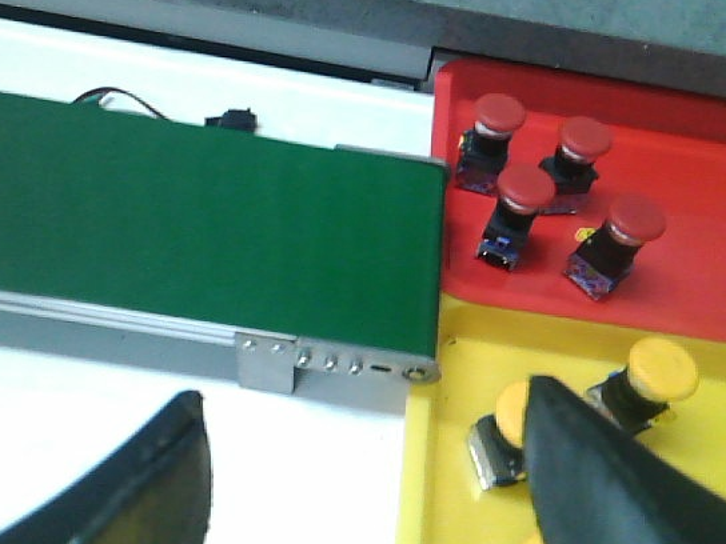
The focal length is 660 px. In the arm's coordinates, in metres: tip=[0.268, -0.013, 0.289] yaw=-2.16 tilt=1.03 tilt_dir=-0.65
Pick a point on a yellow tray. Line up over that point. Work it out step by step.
Yellow tray: at (725, 484)
Where the gripper would land: below the image
Error right in the image ≈ 0.239 m
Error up in the image ≈ 0.090 m
Image right, in the arm's axes = (cos(yaw), sin(yaw)) = (cos(-2.16), sin(-2.16)) = (-0.556, -0.831)
Image up, in the arm's axes = (-sin(yaw), cos(yaw)) = (0.831, -0.556)
Move = error right × image right + error up × image up = 0.239 × (-0.556, -0.831) + 0.090 × (0.831, -0.556) = (-0.058, -0.249) m
Target = tip + move = (0.268, -0.013) + (-0.058, -0.249) = (0.210, -0.262) m
Distance to move = √((-0.058)² + (-0.249)²) = 0.256 m
Lined up before moving (within 0.02 m)? 0.256 ≥ 0.02, so no
